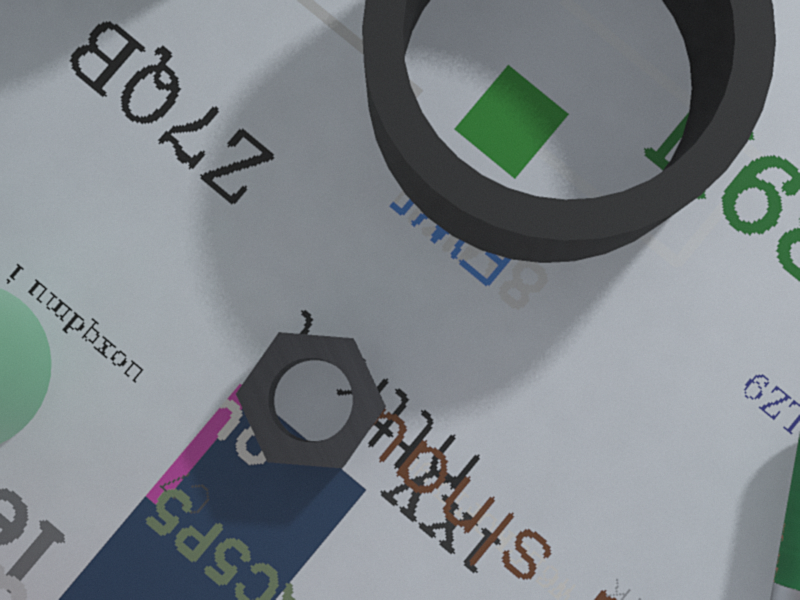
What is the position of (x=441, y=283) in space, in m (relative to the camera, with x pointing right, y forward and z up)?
(0.011, 0.362, 0.004)

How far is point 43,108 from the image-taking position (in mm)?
366

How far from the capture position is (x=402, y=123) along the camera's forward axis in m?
0.317

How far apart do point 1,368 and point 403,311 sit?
0.337 ft

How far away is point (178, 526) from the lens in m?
0.357

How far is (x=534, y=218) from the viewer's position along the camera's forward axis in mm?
315

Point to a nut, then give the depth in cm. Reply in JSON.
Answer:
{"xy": [267, 382], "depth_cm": 34.3}

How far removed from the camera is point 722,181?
0.364 metres

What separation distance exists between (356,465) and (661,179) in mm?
108

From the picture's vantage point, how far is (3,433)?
0.345m

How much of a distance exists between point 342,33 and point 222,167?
1.87 inches

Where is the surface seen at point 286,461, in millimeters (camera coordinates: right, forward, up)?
(-28, 341, -40)

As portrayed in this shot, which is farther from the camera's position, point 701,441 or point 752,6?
point 701,441

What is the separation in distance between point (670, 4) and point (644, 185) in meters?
0.072

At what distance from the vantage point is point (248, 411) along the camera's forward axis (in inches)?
13.47

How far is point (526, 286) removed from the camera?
0.362 meters

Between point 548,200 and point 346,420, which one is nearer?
point 548,200
